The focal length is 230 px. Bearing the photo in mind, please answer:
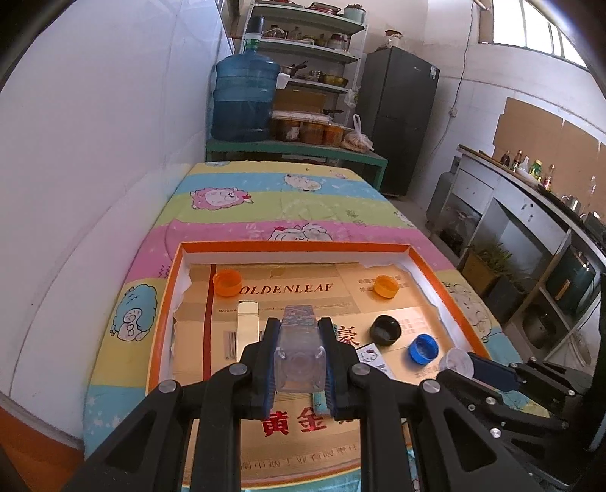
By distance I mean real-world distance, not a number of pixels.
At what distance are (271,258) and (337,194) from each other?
0.999 feet

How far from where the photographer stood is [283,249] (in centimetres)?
26.7

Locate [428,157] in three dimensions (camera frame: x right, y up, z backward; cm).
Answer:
(126.9, 105.2, -187.6)

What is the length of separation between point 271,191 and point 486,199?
123.8 centimetres

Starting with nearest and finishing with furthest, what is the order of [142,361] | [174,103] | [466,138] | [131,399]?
[131,399] → [142,361] → [174,103] → [466,138]

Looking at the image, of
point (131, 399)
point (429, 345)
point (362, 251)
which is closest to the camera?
point (131, 399)

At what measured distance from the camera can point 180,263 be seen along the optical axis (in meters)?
0.227

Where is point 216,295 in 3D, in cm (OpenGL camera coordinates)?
(-8.5, -3.3, -22.3)

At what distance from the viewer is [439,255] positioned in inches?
14.62

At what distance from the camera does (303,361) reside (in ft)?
0.309

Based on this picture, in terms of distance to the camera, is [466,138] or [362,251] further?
[466,138]

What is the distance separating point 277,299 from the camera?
0.233 meters

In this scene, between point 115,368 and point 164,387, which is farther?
point 115,368

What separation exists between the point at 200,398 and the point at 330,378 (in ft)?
0.160

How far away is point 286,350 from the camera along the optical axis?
0.093 metres

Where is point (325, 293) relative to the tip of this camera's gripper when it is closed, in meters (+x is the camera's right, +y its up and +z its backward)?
(0.027, 0.002, -0.119)

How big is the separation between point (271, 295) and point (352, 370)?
0.166 meters

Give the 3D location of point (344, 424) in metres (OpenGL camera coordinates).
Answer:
(0.034, -0.123, -0.144)

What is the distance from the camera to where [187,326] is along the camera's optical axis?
0.603 feet

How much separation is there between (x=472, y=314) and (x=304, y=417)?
0.271 m

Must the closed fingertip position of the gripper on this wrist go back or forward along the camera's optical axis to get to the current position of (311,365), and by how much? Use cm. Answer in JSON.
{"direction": "back", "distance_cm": 3.6}

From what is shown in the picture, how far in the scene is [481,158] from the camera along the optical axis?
0.911 metres

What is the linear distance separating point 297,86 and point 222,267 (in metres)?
2.097

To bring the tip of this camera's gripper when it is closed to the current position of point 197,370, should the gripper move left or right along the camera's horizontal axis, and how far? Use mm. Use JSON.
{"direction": "left", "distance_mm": 81}

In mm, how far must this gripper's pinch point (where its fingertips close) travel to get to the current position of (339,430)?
96

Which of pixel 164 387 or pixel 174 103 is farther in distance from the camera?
pixel 174 103

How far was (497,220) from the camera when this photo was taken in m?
1.024
